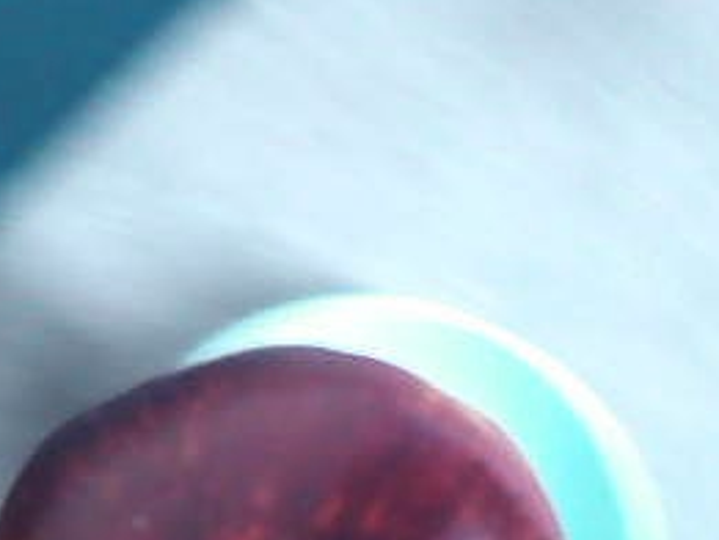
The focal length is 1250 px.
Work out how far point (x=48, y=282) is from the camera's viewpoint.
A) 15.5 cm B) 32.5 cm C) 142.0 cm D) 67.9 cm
B)
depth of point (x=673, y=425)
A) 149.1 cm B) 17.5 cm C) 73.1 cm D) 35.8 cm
D)
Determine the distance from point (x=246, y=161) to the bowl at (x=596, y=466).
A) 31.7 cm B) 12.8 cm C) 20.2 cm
B)
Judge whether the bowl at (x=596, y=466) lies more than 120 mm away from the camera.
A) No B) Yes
B)
